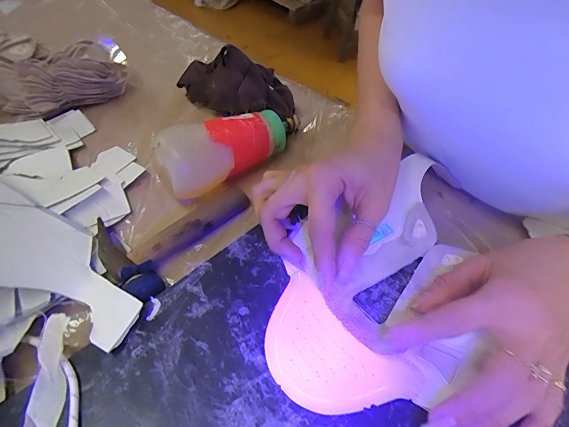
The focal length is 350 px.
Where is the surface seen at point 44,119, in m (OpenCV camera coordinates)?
(-0.275, -0.108, 0.397)

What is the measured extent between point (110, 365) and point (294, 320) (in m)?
0.121

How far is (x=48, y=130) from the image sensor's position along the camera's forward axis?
14.98 inches

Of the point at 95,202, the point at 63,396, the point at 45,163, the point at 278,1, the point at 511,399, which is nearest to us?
the point at 511,399

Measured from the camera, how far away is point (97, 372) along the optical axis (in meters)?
0.219

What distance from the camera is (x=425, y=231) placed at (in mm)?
278

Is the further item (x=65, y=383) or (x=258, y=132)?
(x=258, y=132)

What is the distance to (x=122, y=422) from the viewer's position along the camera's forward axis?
202mm

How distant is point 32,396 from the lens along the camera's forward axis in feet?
0.676

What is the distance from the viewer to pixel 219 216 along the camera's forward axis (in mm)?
309

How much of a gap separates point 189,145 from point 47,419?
213 mm

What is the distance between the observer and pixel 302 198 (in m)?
0.254

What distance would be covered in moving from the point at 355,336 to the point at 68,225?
0.814 ft

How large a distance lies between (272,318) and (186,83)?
0.992 feet

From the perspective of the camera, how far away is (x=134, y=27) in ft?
1.815

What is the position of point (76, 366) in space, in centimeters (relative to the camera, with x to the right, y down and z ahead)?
(-13.2, 9.7, 22.0)

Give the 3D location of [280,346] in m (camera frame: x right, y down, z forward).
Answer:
(-0.002, 0.087, 0.227)

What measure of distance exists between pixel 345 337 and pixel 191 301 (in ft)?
0.364

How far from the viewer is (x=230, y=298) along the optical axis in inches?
9.87

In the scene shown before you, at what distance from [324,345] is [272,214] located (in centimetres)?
9.6

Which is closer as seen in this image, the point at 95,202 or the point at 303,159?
the point at 95,202

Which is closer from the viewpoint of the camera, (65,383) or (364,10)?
(65,383)

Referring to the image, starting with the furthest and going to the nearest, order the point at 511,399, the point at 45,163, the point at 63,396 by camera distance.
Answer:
the point at 45,163
the point at 63,396
the point at 511,399
